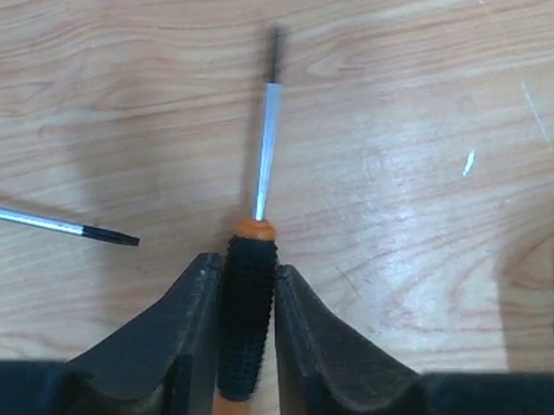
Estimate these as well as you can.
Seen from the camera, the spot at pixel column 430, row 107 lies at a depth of 0.153 metres.
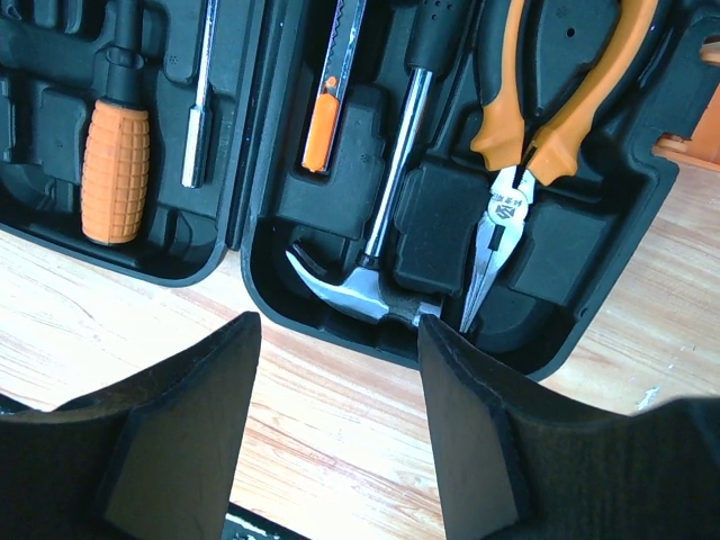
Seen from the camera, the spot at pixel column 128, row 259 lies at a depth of 0.203 metres.
